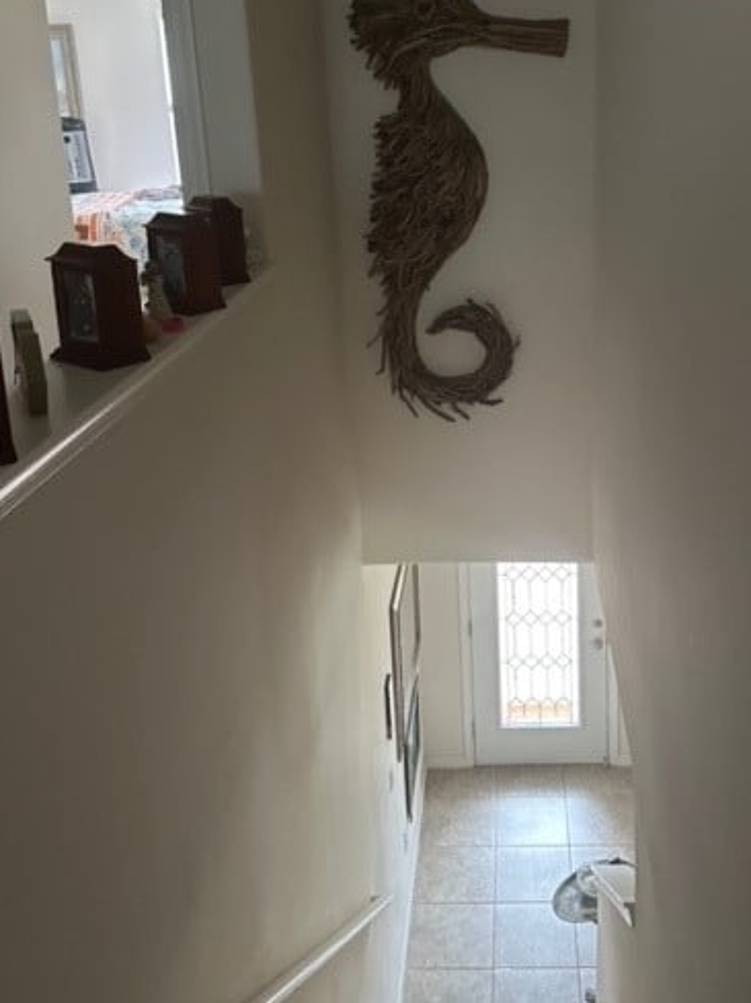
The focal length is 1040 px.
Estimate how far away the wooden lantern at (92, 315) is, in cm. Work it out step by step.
Edges: (98, 245), (98, 371)
True span: about 18.4 cm
Apparent span = 371 - 245 = 126 px
Depth = focal length * true span / apparent span = 1040 * 18.4 / 126 = 151.9 cm
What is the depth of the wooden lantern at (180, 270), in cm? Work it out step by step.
Edges: (174, 212), (191, 317)
True span: about 18.8 cm
Apparent span = sqrt((191 - 174)^2 + (317 - 212)^2) = 106 px
Depth = focal length * true span / apparent span = 1040 * 18.8 / 106 = 184.5 cm
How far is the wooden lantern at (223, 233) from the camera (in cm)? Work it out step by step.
Edges: (206, 195), (246, 283)
True span: about 19.1 cm
Apparent span = sqrt((246 - 206)^2 + (283 - 195)^2) = 97 px
Depth = focal length * true span / apparent span = 1040 * 19.1 / 97 = 204.8 cm
